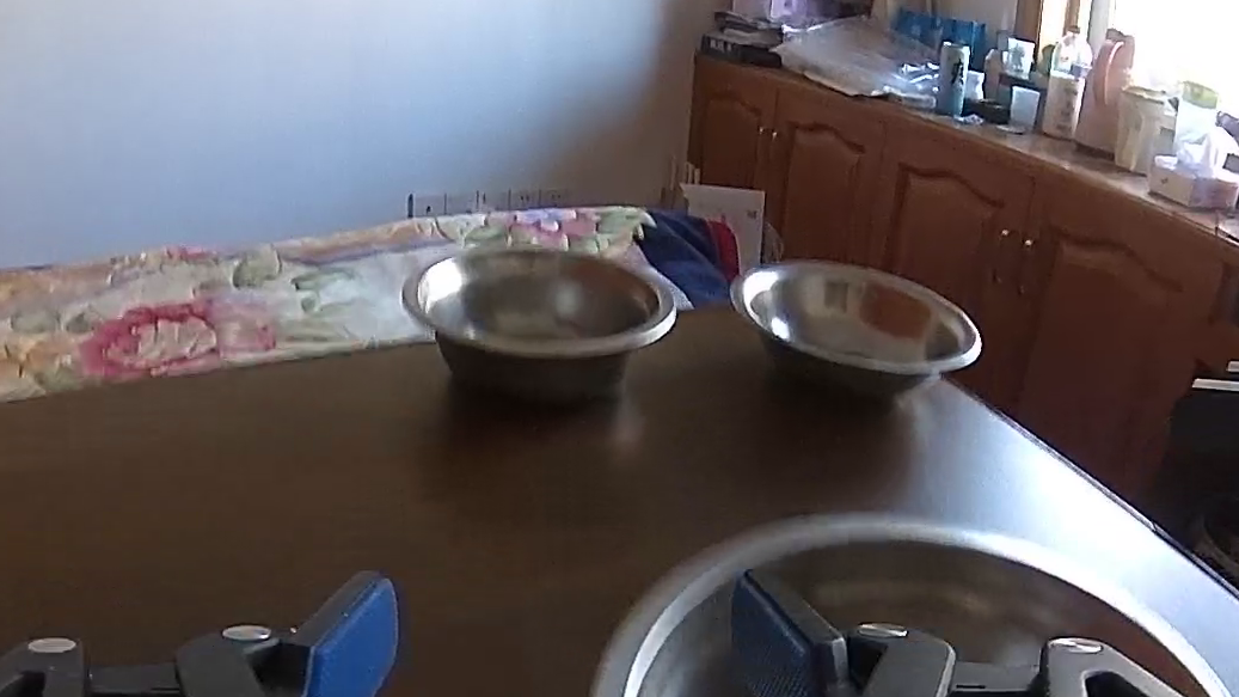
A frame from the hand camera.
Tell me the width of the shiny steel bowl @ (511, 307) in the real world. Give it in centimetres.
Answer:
11.0 cm
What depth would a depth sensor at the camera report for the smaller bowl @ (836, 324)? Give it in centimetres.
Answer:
47.3 cm
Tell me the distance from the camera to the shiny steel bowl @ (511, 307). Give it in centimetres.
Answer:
45.4 cm
